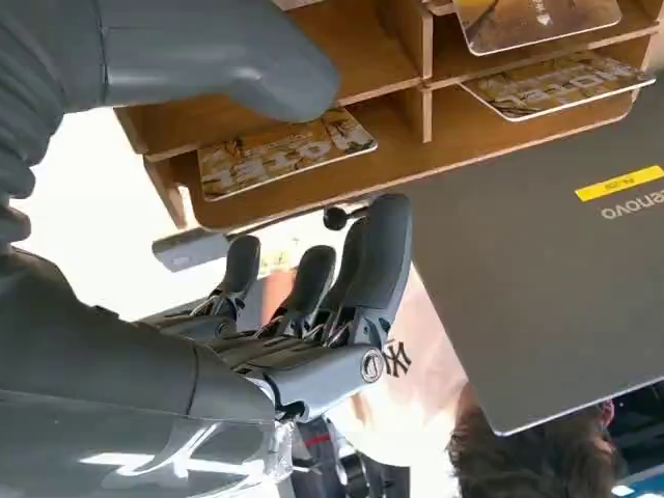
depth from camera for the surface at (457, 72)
approx. 16.4 cm
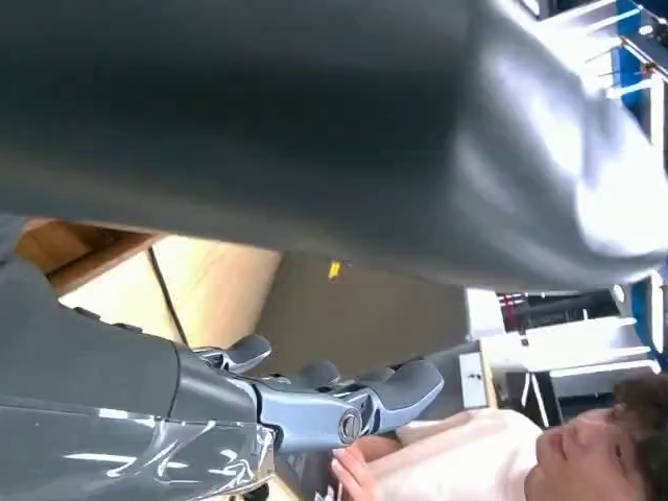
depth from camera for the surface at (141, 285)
approx. 38.5 cm
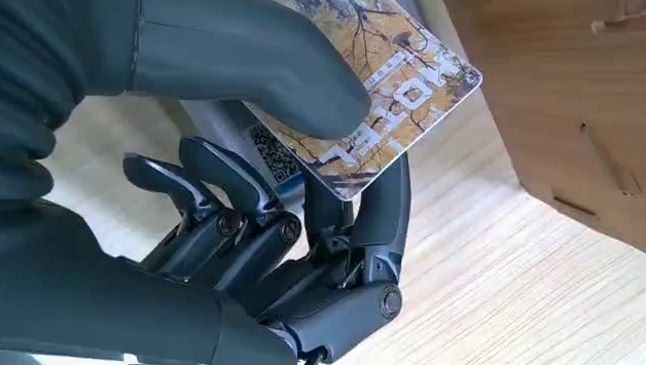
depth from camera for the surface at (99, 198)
approx. 18.6 cm
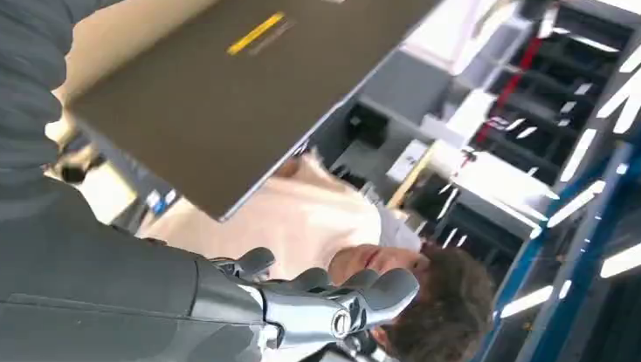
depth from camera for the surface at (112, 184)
approx. 48.8 cm
